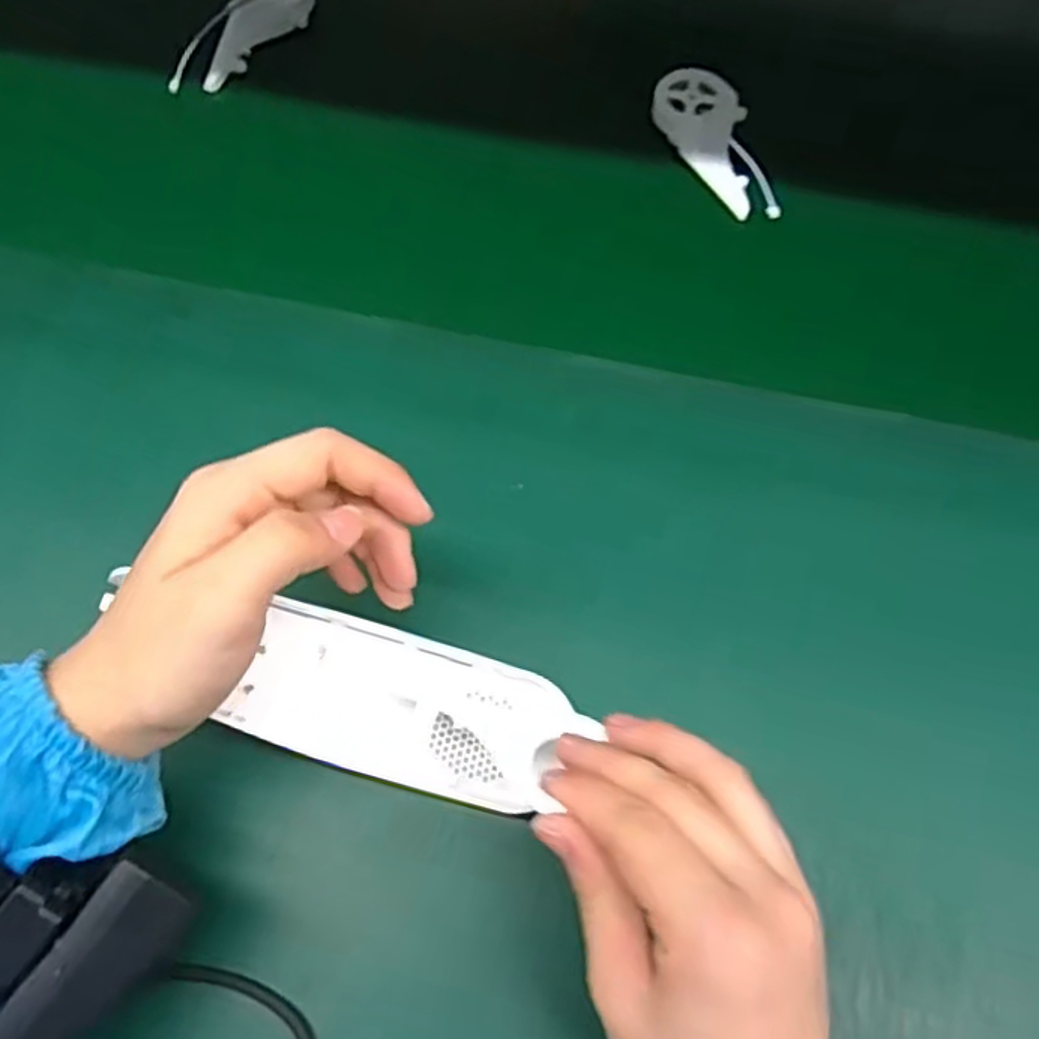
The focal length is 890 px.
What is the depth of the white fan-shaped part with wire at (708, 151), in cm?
47.9
